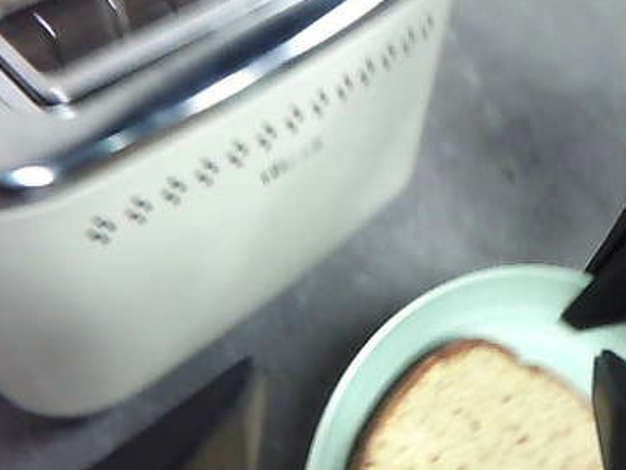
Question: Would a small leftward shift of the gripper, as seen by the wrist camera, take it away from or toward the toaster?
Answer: toward

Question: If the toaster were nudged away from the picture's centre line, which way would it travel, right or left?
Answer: left

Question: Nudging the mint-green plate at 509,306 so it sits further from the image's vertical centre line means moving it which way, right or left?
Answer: right

